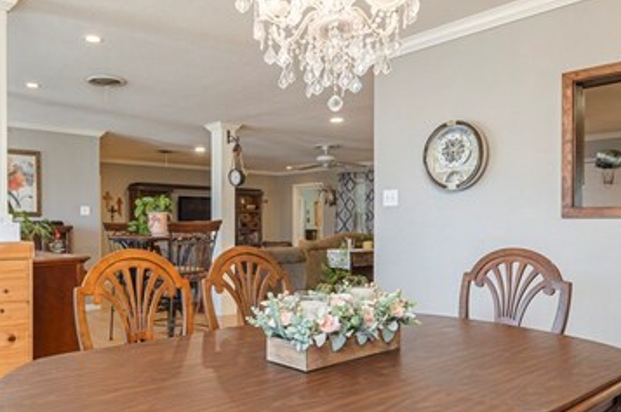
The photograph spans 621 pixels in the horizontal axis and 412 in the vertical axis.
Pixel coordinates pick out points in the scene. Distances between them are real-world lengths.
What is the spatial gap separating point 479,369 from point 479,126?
2253mm

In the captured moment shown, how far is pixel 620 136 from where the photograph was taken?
705 cm

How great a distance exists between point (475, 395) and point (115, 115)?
17.9 ft

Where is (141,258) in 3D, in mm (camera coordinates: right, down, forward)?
(-588, 182, 1778)

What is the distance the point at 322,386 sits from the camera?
1160 millimetres

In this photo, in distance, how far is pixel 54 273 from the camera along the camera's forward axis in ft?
10.1

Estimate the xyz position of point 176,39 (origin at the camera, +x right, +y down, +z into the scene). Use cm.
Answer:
(-91, -110, 360)

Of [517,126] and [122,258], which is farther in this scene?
[517,126]

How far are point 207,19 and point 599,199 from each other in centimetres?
574

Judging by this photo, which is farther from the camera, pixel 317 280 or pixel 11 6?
pixel 317 280

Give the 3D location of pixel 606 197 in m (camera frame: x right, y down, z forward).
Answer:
(3.60, -0.06, 7.16)

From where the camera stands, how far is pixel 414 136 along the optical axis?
145 inches

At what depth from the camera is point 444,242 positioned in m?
3.49

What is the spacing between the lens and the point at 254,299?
2.12 metres

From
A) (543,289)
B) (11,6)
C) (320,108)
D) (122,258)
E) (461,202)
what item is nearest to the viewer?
(122,258)

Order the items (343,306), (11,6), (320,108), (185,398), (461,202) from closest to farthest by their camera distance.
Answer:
(185,398)
(343,306)
(11,6)
(461,202)
(320,108)

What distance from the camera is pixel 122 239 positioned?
423 cm

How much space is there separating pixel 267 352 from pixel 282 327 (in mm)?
147

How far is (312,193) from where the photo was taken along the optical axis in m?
12.0

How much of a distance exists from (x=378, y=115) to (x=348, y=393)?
2.97 m

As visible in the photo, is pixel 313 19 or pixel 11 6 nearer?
pixel 313 19

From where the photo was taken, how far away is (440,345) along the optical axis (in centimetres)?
167

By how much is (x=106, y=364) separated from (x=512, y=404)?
957mm
